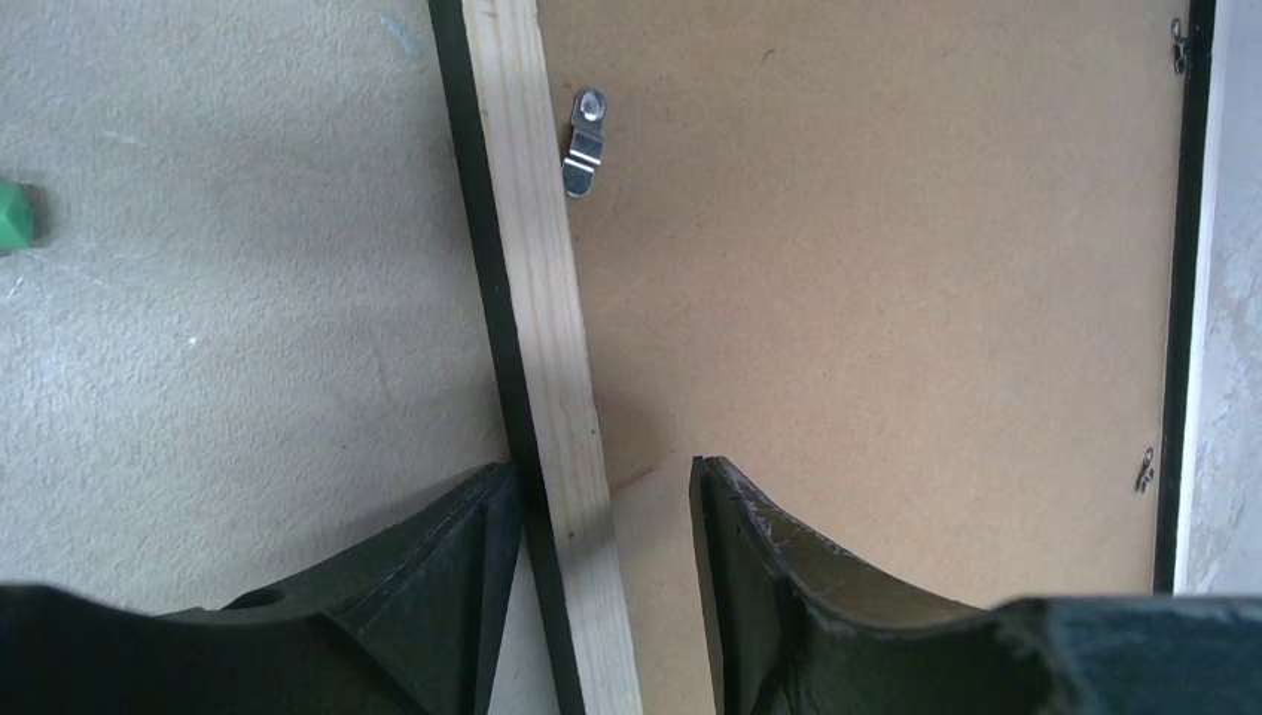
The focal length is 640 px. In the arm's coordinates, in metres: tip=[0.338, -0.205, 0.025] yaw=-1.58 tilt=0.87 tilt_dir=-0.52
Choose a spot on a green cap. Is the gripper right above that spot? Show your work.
Green cap: pixel (24, 234)
Spot straight below the gripper: (598, 467)
Error right in the image ≈ -0.099 m
Error up in the image ≈ 0.049 m
Image right, in the arm's axes = (cos(yaw), sin(yaw)) = (cos(-1.58), sin(-1.58)) = (-0.009, -1.000)
Image up, in the arm's axes = (-sin(yaw), cos(yaw)) = (1.000, -0.009)
Move = error right × image right + error up × image up = -0.099 × (-0.009, -1.000) + 0.049 × (1.000, -0.009) = (0.050, 0.099) m
Goal = tip + move = (0.338, -0.205) + (0.050, 0.099) = (0.388, -0.106) m
Length of the move = √(0.050² + 0.099²) = 0.111 m
Lined up (within 0.02 m)? 0.111 ≥ 0.02, so no
